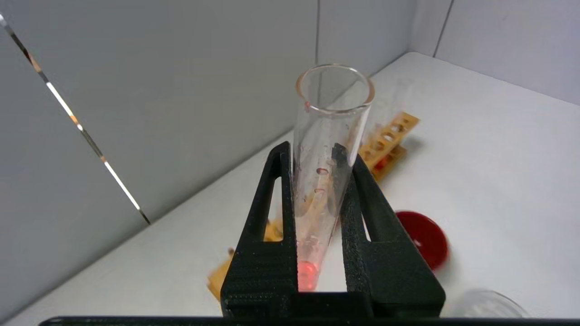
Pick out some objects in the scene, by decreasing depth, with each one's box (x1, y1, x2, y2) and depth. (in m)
1. wooden test tube rack: [359, 112, 420, 181]; 0.455 m
2. red bowl: [396, 211, 449, 271]; 0.364 m

